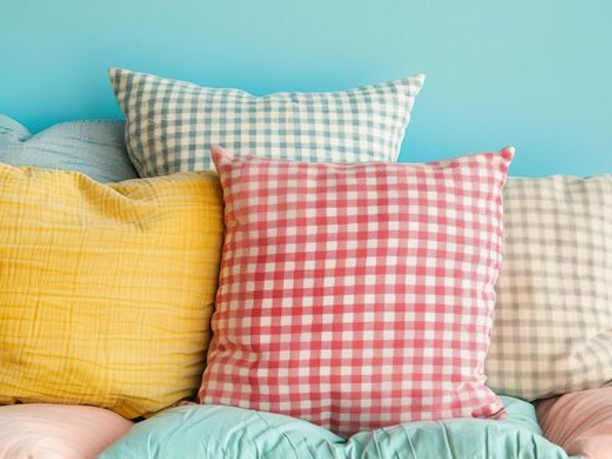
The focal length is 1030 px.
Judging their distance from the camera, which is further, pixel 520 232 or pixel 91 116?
pixel 91 116

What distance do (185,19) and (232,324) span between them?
0.74m

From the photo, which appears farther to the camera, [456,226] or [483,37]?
[483,37]

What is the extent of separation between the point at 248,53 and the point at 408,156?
374mm

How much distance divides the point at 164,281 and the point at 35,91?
0.68 meters

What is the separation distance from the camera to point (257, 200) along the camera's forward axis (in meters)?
1.58

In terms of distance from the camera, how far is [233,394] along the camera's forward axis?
60.1 inches

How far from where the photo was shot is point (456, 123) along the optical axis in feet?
6.65

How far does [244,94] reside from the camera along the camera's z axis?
1.87 m

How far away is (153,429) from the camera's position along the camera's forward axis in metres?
1.34

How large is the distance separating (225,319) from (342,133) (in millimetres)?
430

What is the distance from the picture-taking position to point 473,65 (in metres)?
2.01

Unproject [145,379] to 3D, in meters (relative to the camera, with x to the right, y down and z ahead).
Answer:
(-0.24, 0.23, 1.55)

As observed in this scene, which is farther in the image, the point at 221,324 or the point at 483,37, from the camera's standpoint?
the point at 483,37

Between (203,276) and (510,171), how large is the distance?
72 centimetres

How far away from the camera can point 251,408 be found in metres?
1.51

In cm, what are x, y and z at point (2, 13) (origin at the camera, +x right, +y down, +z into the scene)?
(-61, -43, 204)

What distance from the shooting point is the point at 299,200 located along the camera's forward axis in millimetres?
1561

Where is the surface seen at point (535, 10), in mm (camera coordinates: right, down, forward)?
(439, -420, 2002)

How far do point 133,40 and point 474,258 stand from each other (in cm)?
87

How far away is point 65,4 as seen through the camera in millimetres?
2035
